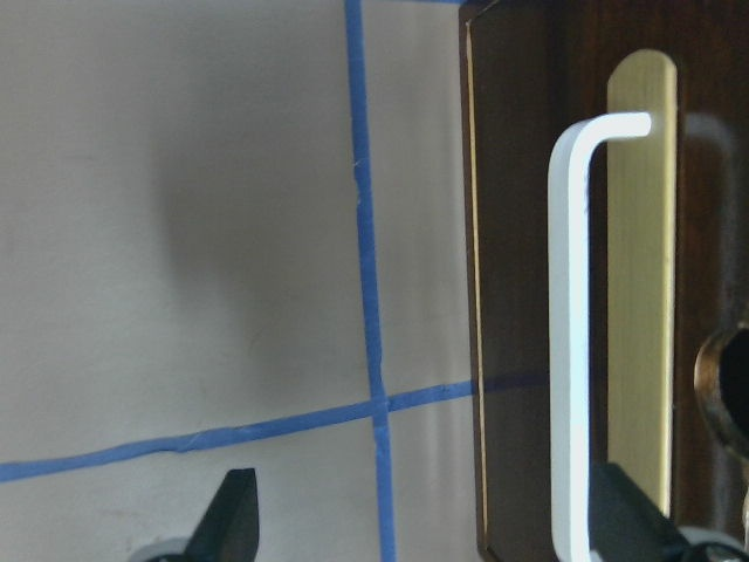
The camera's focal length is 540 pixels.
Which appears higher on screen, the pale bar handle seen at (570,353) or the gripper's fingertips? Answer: The pale bar handle seen at (570,353) is higher in the camera image.
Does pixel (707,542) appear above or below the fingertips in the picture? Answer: Pixel (707,542) appears below the fingertips in the picture.
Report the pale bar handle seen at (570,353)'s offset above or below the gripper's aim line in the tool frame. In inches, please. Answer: Move 1.2in up.
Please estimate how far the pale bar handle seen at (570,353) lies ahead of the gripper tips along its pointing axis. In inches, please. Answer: Close to 1.1in.
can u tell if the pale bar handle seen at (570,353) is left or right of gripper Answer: Right.
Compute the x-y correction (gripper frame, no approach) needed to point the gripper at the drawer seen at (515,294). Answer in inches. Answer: Go 2.4in right and 1.4in up.
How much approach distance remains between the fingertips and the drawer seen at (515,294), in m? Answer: 0.134m from the fingertips.
